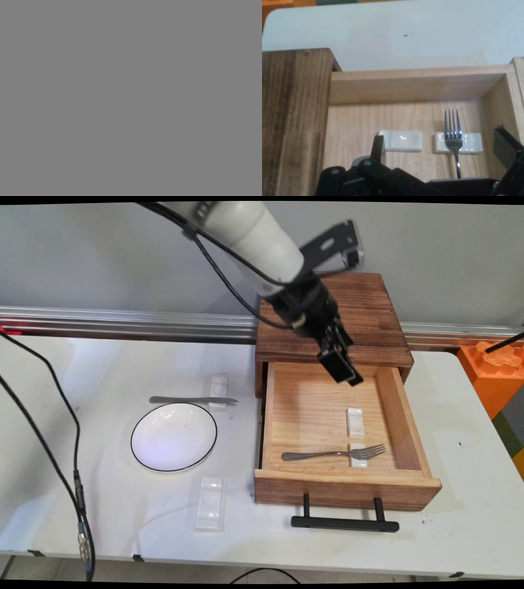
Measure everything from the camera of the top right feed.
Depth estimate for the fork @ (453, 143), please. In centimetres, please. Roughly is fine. I'd say 40 centimetres.
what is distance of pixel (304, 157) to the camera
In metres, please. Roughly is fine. Maybe 0.31 metres.
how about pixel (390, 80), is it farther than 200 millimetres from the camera yes
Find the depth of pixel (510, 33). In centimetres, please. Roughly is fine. 52 centimetres, roughly.
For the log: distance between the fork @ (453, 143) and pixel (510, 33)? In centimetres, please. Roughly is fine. Roughly 29 centimetres.
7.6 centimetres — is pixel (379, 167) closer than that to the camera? no
